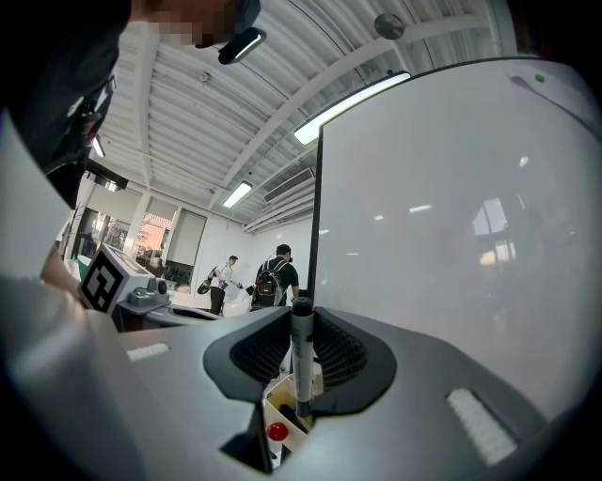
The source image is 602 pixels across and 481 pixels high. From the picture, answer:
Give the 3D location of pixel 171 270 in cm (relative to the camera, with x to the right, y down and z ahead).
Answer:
(-364.3, 92.4, 307.6)

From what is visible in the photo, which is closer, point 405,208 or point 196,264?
point 405,208

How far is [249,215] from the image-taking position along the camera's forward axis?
426.9 centimetres

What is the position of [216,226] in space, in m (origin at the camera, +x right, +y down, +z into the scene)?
(-2.719, -0.319, 4.101)

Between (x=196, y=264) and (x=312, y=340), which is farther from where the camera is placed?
(x=196, y=264)

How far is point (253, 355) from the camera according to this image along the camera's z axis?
0.201 feet

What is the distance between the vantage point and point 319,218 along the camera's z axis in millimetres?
335

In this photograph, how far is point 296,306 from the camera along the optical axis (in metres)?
0.097

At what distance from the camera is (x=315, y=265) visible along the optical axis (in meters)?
0.303

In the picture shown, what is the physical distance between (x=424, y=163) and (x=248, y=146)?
220.8 centimetres

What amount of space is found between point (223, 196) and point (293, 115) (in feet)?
8.857

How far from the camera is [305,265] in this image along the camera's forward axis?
2.725m

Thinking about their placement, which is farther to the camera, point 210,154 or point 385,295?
point 210,154

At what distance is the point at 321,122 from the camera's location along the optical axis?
1114 millimetres

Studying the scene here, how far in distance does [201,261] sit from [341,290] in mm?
4622

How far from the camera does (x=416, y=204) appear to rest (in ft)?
0.631

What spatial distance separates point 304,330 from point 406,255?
0.187m

